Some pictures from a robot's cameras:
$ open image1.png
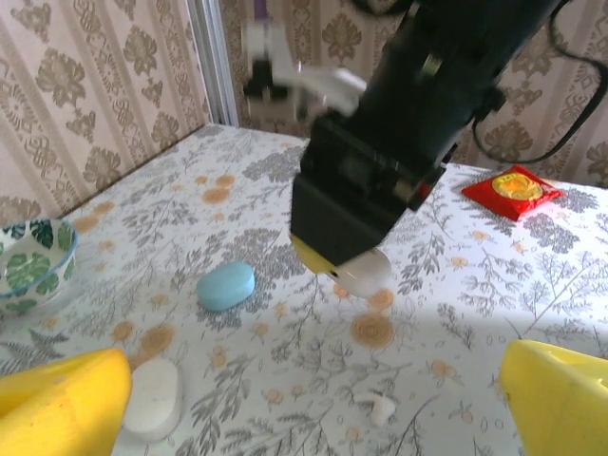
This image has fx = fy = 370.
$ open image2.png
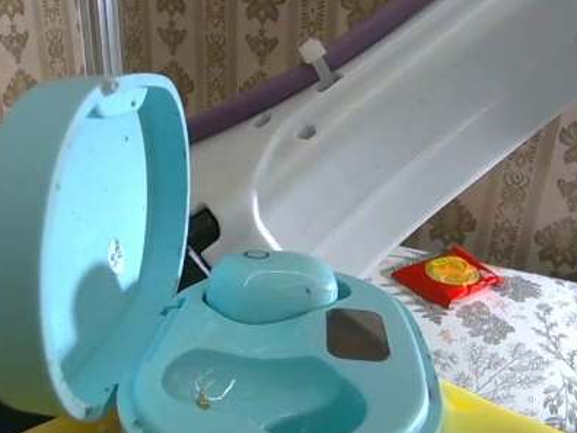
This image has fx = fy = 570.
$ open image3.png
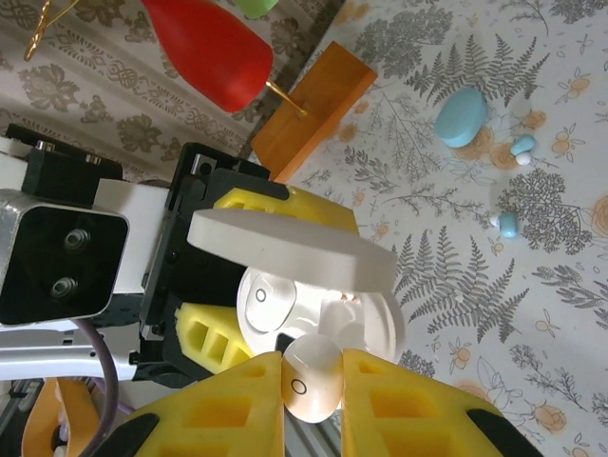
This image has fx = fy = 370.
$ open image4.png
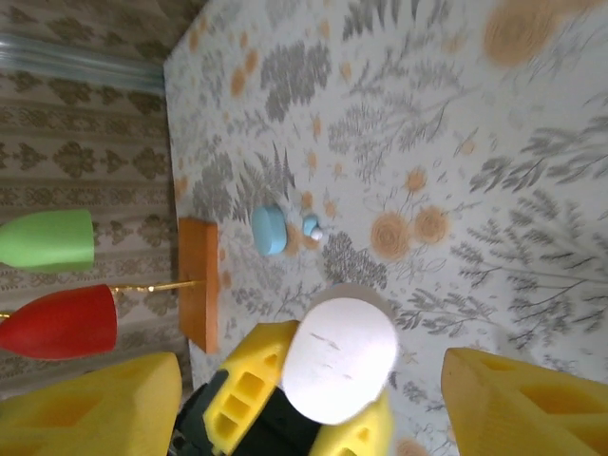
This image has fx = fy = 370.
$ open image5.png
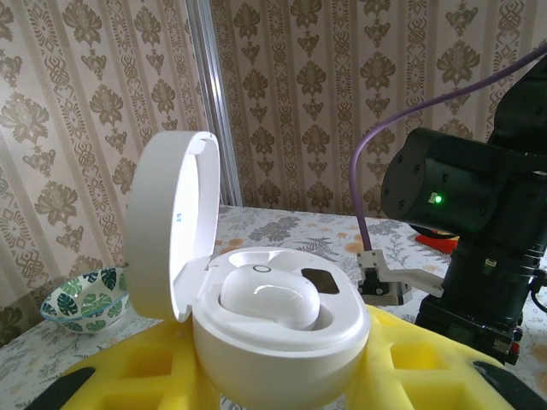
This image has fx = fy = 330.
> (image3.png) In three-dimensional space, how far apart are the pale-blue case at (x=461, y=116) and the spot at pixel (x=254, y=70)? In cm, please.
Around 20.9 cm, point to point.
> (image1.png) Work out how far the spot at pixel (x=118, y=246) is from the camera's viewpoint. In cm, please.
It's roughly 45.8 cm from the lens.
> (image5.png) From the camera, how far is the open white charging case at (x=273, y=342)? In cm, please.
Estimated at 5.7 cm.
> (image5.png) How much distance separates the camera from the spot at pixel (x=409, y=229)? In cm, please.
Close to 64.7 cm.
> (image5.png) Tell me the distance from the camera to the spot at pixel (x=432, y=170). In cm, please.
Approximately 21.9 cm.
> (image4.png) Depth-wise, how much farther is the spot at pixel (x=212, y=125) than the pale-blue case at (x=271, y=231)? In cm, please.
Estimated 15.8 cm.
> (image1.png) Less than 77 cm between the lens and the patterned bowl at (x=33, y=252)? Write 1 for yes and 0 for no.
1
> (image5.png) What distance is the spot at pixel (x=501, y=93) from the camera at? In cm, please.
The spot at pixel (x=501, y=93) sits about 57.5 cm away.
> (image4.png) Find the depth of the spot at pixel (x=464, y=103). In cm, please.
The depth is 26.5 cm.
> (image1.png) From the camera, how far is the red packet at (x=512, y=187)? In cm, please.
48.6 cm or so.
